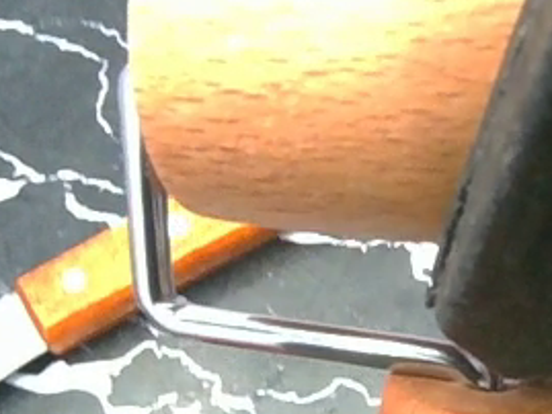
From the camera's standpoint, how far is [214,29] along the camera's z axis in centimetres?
7.0

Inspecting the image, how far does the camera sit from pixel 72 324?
253 mm

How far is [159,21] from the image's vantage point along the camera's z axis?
0.233 feet

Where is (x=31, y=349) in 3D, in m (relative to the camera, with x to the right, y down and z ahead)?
(-0.063, 0.039, 0.255)

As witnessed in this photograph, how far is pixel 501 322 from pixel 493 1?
2.4cm

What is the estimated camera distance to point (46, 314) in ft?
0.828

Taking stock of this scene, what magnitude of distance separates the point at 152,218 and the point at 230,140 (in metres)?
0.020

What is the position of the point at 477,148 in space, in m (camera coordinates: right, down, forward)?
(0.014, -0.004, 0.063)

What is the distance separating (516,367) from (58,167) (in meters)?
0.246

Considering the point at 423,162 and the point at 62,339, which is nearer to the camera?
the point at 423,162

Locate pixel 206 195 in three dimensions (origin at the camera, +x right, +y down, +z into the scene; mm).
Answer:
(-5, -1, 75)

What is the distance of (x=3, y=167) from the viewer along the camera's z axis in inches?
12.10

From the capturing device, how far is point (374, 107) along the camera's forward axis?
66 millimetres

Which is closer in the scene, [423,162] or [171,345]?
[423,162]

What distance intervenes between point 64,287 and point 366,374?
0.275 feet

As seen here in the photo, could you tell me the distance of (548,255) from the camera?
6.0 cm

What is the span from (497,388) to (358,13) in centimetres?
3.5

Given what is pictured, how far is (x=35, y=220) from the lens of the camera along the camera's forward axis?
0.291m

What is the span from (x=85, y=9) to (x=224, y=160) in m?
0.290

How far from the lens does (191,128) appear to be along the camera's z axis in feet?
0.233
